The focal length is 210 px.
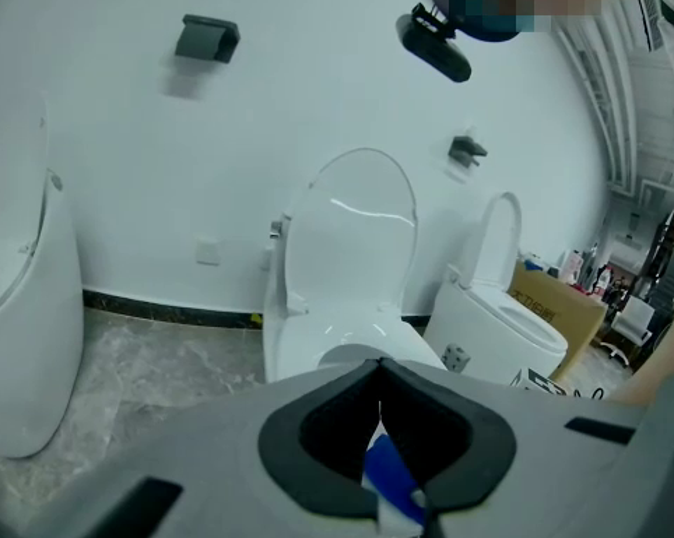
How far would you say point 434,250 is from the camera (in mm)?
1057

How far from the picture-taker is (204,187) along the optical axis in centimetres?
65.4

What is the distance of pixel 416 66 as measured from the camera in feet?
1.974

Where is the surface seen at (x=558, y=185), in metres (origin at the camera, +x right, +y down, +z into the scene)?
(1.912, -0.725, 1.168)

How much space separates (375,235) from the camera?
1.761 ft

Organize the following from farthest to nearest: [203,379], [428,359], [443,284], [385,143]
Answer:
1. [443,284]
2. [385,143]
3. [203,379]
4. [428,359]

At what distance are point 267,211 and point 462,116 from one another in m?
0.973

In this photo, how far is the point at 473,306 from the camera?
0.822 m

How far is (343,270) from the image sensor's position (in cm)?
53.8

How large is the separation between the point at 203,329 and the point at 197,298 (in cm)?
14.3

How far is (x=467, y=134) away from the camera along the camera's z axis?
2.484 ft

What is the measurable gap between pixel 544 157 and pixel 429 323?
1.505 m

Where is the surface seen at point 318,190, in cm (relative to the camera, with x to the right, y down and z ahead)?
(-4.6, -17.9, 47.0)

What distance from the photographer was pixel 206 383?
0.656m

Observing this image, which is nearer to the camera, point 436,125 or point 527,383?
point 527,383

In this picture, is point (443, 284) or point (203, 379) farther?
point (443, 284)

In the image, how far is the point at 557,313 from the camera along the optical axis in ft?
2.825

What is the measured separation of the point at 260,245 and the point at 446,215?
893 millimetres

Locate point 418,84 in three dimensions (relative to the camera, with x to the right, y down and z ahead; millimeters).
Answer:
(309, -757, 644)

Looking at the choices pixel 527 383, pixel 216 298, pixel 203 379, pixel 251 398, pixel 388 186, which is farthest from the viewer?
pixel 216 298

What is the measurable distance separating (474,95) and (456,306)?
1061 mm

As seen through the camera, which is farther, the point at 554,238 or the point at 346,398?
the point at 554,238

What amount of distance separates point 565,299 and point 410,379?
148.8 cm
